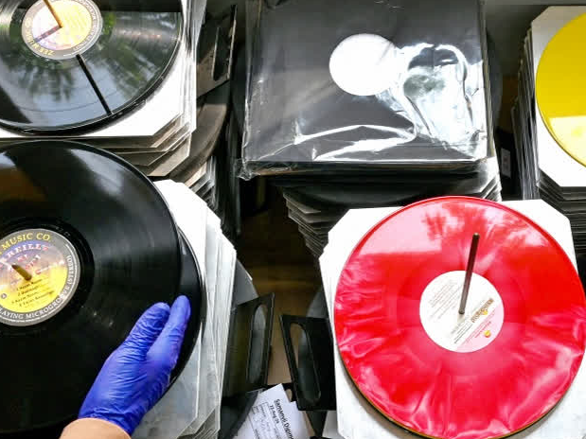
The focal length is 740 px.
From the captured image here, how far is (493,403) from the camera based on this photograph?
38.6 inches

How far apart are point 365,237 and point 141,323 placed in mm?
342

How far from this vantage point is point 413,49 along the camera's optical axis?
4.08 feet

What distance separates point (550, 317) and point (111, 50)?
2.57ft

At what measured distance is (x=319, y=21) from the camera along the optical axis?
129 centimetres

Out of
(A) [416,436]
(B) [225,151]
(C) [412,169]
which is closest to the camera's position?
(A) [416,436]

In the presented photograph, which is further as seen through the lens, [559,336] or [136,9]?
[136,9]

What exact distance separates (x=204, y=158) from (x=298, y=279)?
0.45m

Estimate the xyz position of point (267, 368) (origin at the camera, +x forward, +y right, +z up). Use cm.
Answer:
(123, -4, -24)

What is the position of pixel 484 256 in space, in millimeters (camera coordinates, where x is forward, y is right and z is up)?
(1063, 276, -54)

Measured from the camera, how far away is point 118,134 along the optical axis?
114cm

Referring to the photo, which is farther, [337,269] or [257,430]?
[257,430]

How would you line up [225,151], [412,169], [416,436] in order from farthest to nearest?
[225,151] → [412,169] → [416,436]

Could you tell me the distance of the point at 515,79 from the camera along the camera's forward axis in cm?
175

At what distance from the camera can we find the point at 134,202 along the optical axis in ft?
3.36

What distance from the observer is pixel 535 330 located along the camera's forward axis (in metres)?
1.02

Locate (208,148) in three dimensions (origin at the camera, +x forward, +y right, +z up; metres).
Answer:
(1.31, -0.15, 0.13)

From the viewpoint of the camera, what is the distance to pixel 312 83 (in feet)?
4.07

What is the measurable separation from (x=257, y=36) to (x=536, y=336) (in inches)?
27.4

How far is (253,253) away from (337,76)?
57 cm

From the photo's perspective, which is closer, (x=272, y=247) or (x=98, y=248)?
(x=98, y=248)

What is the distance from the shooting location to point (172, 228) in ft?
3.26
